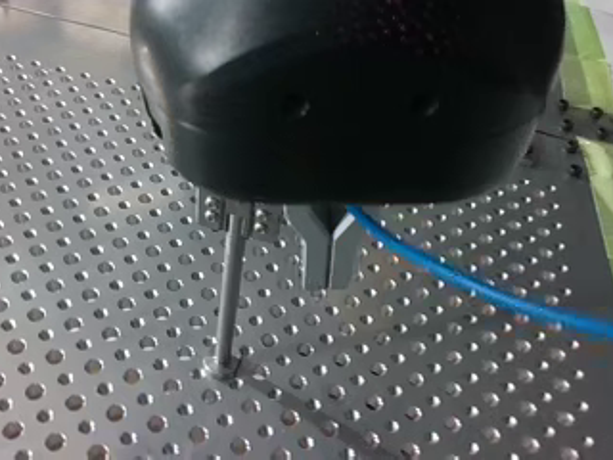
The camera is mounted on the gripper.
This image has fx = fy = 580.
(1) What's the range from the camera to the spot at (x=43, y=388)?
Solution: About 10.7 inches
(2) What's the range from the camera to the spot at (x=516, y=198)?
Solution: About 16.7 inches
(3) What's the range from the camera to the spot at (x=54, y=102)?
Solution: About 16.4 inches
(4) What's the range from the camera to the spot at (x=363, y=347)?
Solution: About 12.5 inches
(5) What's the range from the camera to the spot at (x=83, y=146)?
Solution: About 15.3 inches
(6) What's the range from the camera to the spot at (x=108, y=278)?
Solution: About 12.6 inches
